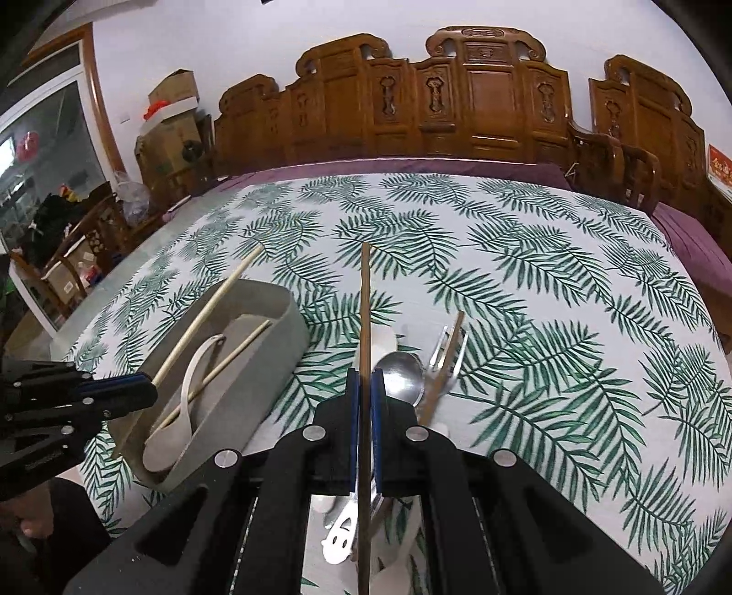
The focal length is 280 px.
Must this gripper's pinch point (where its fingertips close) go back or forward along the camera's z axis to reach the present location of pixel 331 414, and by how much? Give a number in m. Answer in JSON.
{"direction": "back", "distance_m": 0.041}

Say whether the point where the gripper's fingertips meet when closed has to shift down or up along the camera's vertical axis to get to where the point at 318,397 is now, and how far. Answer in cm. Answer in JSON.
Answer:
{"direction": "down", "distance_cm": 3.6}

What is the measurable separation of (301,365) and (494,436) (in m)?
0.174

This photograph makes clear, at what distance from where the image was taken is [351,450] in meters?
0.074

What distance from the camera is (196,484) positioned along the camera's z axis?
52mm

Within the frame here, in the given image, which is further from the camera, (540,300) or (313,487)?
(540,300)

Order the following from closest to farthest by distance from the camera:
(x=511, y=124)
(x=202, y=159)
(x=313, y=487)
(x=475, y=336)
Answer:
(x=313, y=487)
(x=475, y=336)
(x=511, y=124)
(x=202, y=159)

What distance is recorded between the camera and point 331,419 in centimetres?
8.6

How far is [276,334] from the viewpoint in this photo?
0.216 metres

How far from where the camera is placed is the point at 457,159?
3.229ft

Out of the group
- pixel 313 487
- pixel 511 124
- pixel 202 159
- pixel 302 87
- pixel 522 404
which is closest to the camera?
pixel 313 487

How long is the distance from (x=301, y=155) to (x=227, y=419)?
1504 millimetres

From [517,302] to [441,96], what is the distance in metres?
1.130

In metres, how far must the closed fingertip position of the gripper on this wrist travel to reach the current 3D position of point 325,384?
0.109

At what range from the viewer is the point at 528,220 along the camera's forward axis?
1.216 feet

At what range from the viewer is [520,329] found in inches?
9.14

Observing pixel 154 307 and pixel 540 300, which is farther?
pixel 154 307

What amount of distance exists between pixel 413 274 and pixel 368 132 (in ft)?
3.743

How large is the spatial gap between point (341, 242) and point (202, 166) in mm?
1816

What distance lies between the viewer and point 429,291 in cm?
29.1

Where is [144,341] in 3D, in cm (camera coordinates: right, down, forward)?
(-32.2, 4.8, 31.8)

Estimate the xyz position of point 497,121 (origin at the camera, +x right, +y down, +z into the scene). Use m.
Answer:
(0.547, -0.766, 0.873)

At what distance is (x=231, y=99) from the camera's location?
1315mm

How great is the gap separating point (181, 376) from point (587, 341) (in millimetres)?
411

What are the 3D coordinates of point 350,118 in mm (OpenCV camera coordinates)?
(-69, -921, 1138)

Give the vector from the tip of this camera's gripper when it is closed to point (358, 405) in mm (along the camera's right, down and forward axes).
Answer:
(-3, -2, -33)

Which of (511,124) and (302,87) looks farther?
(302,87)
